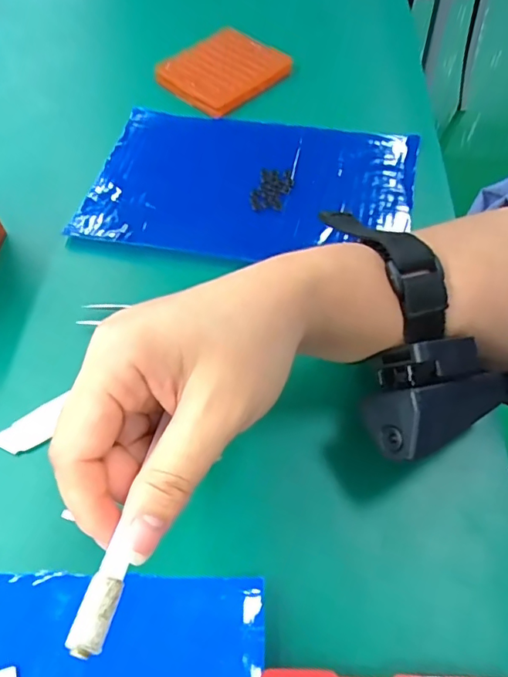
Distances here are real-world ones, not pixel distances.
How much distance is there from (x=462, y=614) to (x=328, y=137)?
1.047 feet

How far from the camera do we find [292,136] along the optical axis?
15.33 inches

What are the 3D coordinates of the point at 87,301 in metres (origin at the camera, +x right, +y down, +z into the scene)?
(-0.101, -0.023, 0.311)

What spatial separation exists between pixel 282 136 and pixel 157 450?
0.970ft

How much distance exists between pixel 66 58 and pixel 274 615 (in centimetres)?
50.2

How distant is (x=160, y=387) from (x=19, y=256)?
0.21m

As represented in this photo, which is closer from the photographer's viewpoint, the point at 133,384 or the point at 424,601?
the point at 133,384

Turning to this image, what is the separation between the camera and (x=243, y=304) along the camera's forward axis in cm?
18.6

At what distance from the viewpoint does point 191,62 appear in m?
0.44

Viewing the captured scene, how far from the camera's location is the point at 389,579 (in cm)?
23.0

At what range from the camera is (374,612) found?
0.731 feet

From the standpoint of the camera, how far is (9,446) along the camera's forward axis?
0.26 meters

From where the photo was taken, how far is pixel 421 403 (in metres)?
0.20

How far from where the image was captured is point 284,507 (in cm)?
24.7

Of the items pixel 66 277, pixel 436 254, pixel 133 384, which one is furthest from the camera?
pixel 66 277

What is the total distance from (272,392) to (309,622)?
109 millimetres

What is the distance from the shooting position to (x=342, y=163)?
1.227 ft

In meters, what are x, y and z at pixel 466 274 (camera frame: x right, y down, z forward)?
(0.096, -0.029, 0.232)

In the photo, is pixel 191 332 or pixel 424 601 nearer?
pixel 191 332

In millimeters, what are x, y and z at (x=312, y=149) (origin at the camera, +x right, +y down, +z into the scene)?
(43, -140, 381)

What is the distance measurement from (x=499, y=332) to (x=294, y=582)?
0.15 meters

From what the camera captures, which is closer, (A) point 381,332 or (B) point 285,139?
(A) point 381,332

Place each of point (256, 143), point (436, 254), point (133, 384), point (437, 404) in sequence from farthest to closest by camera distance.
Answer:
point (256, 143)
point (436, 254)
point (437, 404)
point (133, 384)
